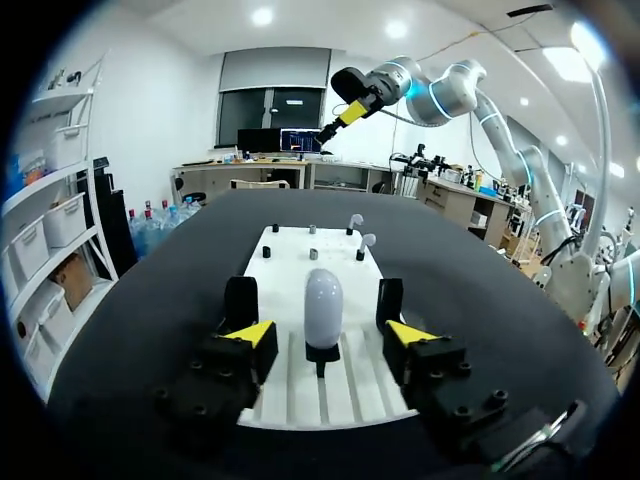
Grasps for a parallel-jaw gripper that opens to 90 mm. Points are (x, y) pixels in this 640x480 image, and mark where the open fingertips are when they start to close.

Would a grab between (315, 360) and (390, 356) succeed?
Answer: No

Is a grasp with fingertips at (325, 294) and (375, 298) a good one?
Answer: No

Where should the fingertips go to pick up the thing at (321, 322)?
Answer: [[287, 322], [356, 324]]

